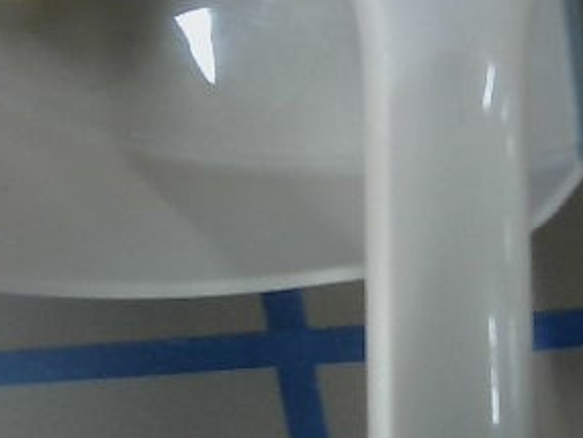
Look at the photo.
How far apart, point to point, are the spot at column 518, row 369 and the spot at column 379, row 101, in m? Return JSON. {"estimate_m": 0.040}
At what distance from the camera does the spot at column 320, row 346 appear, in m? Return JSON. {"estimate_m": 0.229}
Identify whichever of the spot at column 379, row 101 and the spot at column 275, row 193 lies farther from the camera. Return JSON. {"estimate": "spot at column 275, row 193"}
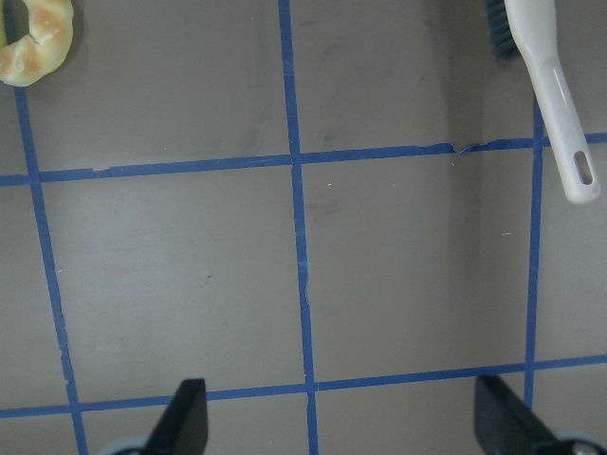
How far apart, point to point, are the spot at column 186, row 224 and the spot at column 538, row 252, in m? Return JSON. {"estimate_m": 0.356}
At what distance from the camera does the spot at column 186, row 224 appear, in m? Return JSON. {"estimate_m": 0.425}
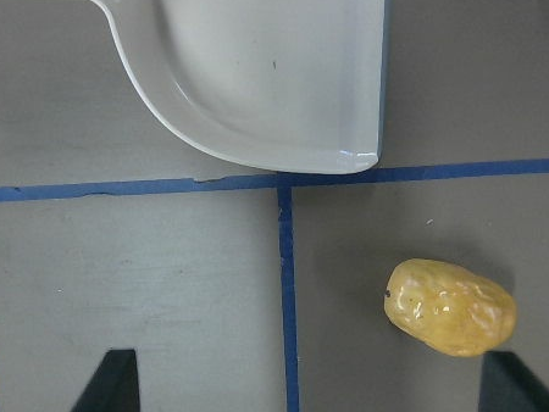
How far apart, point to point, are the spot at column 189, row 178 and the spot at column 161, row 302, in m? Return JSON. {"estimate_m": 0.092}
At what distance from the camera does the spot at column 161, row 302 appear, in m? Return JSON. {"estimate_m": 0.402}
